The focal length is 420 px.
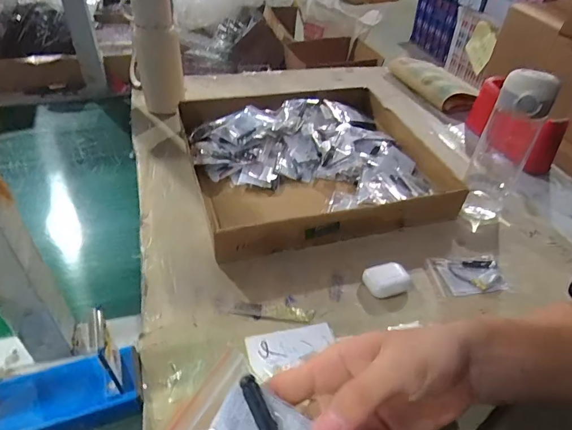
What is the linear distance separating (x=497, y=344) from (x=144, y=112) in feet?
2.52

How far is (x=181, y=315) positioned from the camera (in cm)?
50.1

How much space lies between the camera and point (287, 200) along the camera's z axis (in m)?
0.68

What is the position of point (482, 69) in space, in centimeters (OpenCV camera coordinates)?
(119.4, -88.5, 254.0)

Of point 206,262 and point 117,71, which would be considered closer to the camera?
point 206,262

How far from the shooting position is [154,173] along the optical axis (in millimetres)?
707

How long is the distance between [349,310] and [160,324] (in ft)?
0.75

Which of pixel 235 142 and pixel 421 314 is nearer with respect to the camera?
pixel 421 314

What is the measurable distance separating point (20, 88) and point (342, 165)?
735 millimetres

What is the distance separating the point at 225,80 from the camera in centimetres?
97.6

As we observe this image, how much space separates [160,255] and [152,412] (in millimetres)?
213

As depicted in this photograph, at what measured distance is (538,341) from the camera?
32.6cm

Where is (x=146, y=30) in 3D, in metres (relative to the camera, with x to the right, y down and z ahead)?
(-0.256, -0.338, 0.768)

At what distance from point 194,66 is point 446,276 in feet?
5.31

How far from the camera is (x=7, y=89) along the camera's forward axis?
0.92m

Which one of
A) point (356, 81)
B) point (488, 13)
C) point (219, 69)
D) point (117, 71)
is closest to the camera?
point (117, 71)

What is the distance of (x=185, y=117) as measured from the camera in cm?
78.1

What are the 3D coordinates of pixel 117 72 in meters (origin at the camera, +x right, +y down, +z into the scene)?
(-0.369, -0.313, 0.916)

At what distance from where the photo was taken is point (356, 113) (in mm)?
851

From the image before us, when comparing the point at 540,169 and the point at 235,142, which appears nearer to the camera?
the point at 235,142

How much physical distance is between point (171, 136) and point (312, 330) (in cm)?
48.0

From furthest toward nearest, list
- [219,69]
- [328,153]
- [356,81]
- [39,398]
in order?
[219,69]
[356,81]
[328,153]
[39,398]

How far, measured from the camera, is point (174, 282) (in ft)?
1.76
